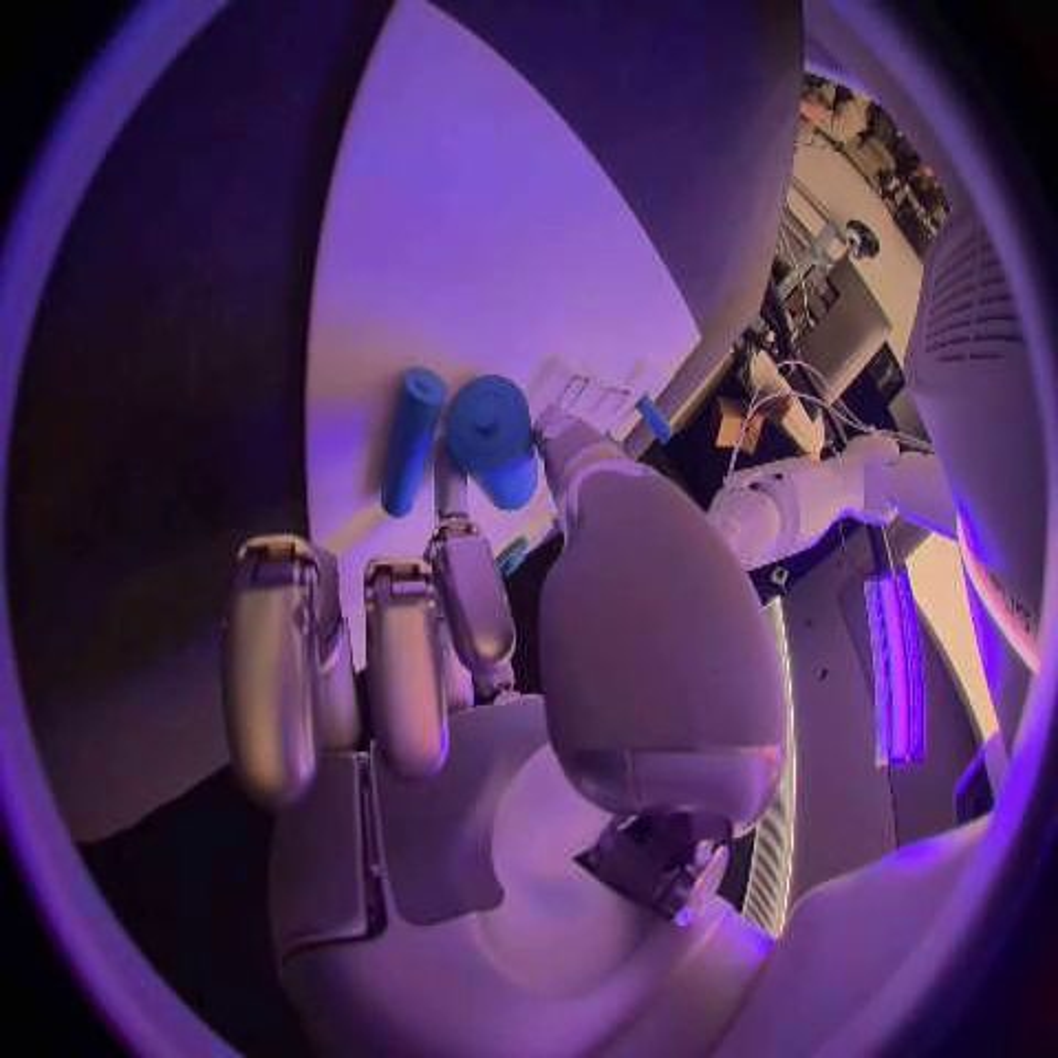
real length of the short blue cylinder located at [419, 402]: 48 millimeters
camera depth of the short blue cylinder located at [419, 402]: 81 millimeters
